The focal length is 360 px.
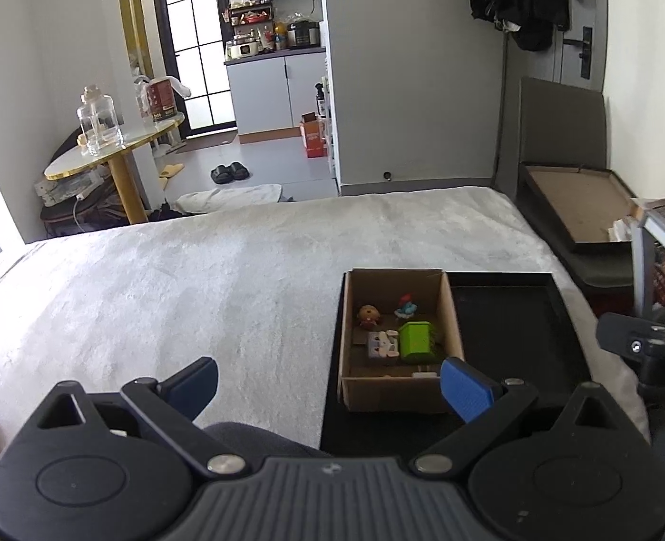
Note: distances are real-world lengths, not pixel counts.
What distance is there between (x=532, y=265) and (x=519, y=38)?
1.126 metres

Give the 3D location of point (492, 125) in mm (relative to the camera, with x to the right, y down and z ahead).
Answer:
(874, -793, 1688)

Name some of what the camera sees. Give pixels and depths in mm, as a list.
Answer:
- bed (168, 282): 725 mm

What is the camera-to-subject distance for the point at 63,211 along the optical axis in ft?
4.203

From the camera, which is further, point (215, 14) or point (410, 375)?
point (215, 14)

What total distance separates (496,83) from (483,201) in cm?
113.5

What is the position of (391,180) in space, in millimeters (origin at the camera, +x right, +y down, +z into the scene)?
(323, -494, 1893)

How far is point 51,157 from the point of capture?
4.597ft

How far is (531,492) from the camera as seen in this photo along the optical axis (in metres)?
0.046

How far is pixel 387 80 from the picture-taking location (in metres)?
1.547

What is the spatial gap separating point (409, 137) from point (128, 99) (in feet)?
5.011

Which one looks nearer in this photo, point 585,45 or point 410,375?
point 410,375

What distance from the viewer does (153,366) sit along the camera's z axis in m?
0.537

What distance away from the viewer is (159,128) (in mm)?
967

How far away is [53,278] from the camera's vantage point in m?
0.782

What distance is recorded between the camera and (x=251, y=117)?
2.704 m

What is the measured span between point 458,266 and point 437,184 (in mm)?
1308

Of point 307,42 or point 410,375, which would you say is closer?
point 410,375
